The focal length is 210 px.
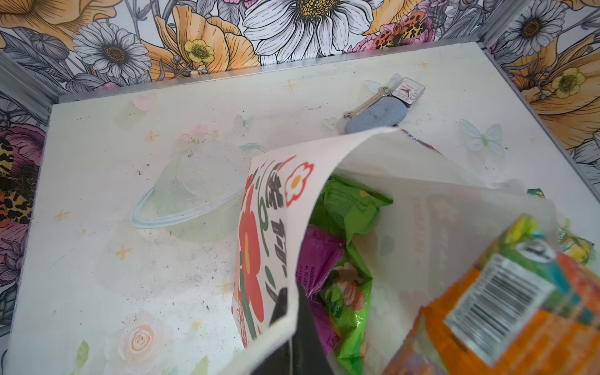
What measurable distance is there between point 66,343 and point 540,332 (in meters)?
0.517

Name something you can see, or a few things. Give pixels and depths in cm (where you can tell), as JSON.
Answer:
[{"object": "small wrench", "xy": [365, 105], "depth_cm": 50.7}, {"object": "purple pouch", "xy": [317, 250]}, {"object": "green packet", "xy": [350, 208]}, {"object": "white paper bag", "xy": [406, 208]}]

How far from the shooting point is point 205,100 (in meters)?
0.489

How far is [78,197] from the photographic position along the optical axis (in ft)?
1.285

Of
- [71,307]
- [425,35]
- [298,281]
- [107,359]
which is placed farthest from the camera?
[425,35]

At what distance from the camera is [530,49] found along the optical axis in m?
0.579

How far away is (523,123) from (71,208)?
1.001 m

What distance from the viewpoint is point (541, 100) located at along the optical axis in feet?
1.902

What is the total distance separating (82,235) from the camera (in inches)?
14.50

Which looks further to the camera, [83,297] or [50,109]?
[50,109]

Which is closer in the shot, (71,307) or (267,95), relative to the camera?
(71,307)

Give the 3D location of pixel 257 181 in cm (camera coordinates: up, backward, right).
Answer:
(0.0, -15.0, -2.5)

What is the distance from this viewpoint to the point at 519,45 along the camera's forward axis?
23.58 inches

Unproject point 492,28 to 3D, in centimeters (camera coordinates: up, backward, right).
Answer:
(42.8, -63.4, 60.5)

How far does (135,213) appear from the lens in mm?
387

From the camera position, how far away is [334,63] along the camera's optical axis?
1.825 feet

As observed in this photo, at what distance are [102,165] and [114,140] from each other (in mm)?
56

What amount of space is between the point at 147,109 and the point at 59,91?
0.217 m
